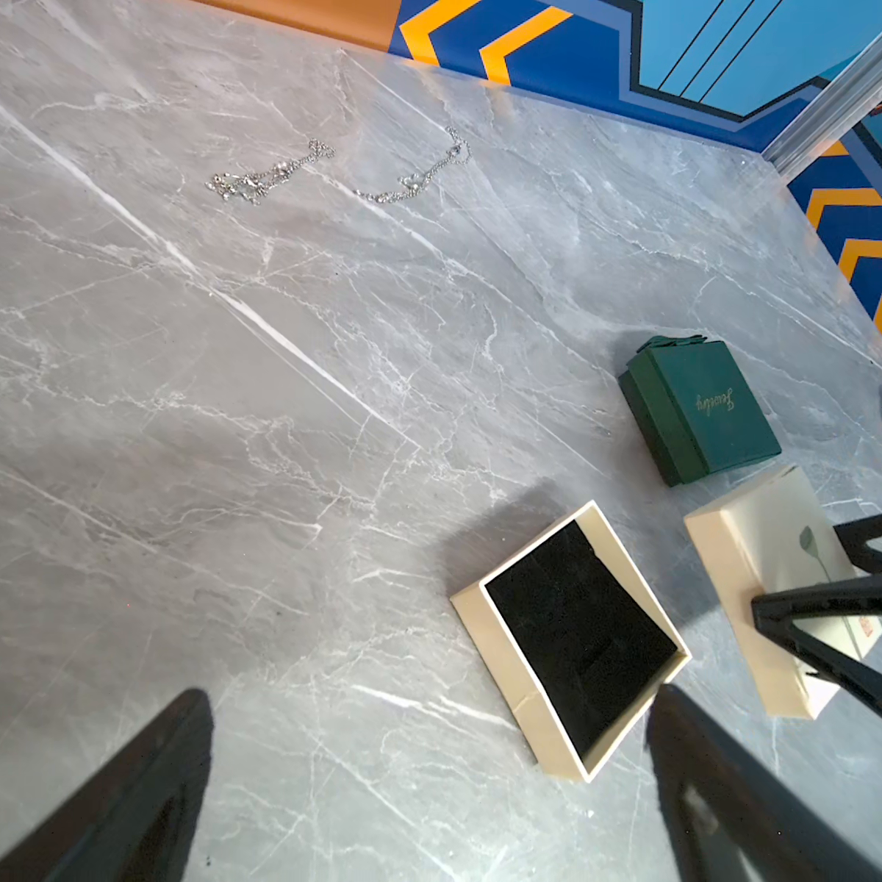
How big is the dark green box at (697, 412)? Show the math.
True span ≈ 9.4 cm
Opposite edges: (661, 336), (725, 470)
Span in pixels = √((725 - 661)² + (470 - 336)²) = 148 px
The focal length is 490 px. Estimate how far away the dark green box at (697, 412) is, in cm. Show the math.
Distance from the camera = focal length · true span / span in pixels = 490 · 9.4 / 148 = 31.1 cm
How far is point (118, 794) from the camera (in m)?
0.068
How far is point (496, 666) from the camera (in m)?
0.229
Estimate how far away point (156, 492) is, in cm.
21.2
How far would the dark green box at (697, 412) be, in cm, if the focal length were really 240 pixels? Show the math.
Distance from the camera = focal length · true span / span in pixels = 240 · 9.4 / 148 = 15.2 cm
